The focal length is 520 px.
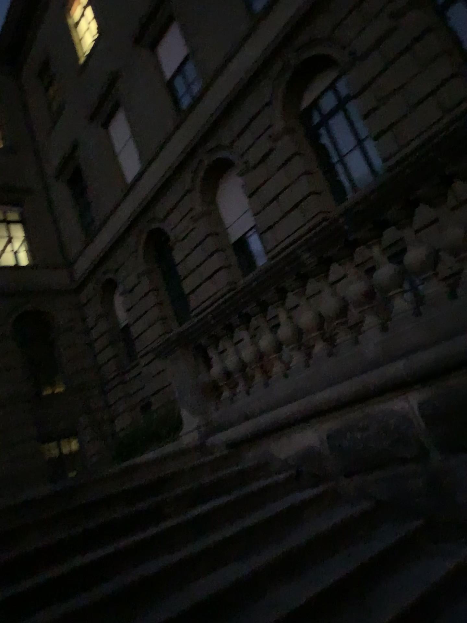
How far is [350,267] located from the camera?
3.72 metres

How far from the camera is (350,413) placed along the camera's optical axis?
3588mm

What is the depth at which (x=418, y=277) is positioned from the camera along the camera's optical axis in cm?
331

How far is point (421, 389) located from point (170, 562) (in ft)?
5.79

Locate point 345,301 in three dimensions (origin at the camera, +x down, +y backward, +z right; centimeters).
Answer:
(-2, -381, 83)

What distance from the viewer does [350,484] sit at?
351 centimetres

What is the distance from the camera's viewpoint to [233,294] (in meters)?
4.61

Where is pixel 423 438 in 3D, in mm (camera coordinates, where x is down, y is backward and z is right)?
(806, -3127, 1156)

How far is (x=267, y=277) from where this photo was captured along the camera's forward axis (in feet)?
13.9

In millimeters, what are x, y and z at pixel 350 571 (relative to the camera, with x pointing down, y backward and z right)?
(1406, -2721, 622)

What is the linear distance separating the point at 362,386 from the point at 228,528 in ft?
4.02

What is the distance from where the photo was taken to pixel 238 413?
15.3ft

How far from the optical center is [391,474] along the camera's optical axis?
331 cm

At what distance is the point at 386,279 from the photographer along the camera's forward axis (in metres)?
3.50
